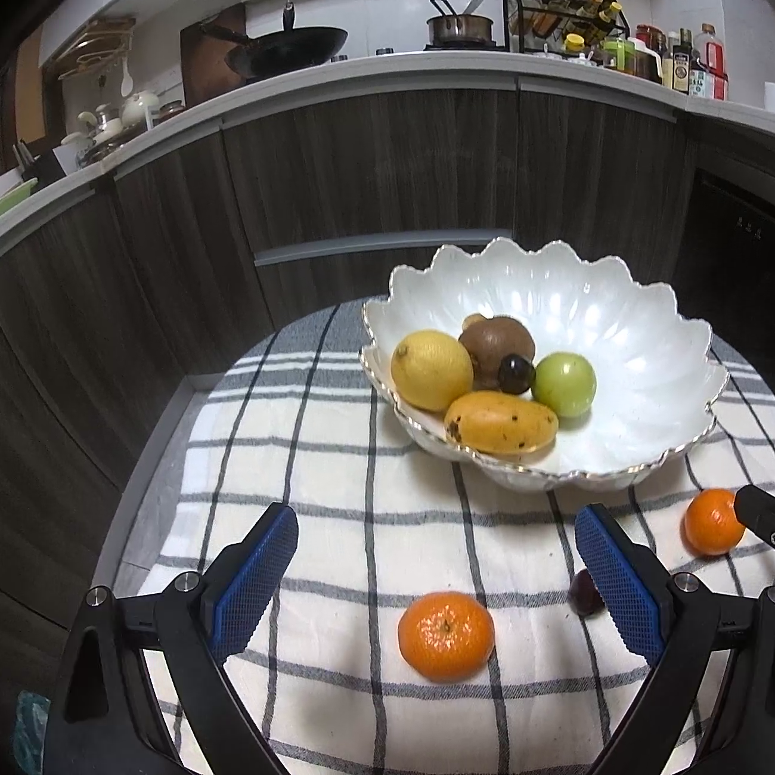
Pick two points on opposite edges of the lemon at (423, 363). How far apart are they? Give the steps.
Actual size ≈ 5.2 cm
Edge pixels: (400, 340), (458, 398)
Apparent size = sqrt((458 - 400)^2 + (398 - 340)^2) = 82 px
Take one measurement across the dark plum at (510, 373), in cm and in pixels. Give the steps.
Actual size ≈ 2.6 cm
Edge pixels: (498, 371), (534, 378)
Apparent size = sqrt((534 - 498)^2 + (378 - 371)^2) = 37 px
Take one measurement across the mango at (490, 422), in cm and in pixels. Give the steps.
Actual size ≈ 7.2 cm
Edge pixels: (447, 410), (554, 440)
Apparent size = sqrt((554 - 447)^2 + (440 - 410)^2) = 111 px
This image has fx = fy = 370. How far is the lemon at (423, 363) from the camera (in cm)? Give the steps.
Distance = focal length * actual size / apparent size = 370 * 5.2 / 82 = 23.5 cm
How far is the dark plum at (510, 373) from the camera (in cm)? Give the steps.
Distance = focal length * actual size / apparent size = 370 * 2.6 / 37 = 26.0 cm
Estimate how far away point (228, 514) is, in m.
0.225
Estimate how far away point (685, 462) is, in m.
0.238
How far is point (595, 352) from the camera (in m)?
0.327
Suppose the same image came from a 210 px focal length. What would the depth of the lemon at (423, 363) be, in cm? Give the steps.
Distance = focal length * actual size / apparent size = 210 * 5.2 / 82 = 13.3 cm
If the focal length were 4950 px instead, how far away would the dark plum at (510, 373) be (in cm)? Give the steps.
Distance = focal length * actual size / apparent size = 4950 * 2.6 / 37 = 347.8 cm
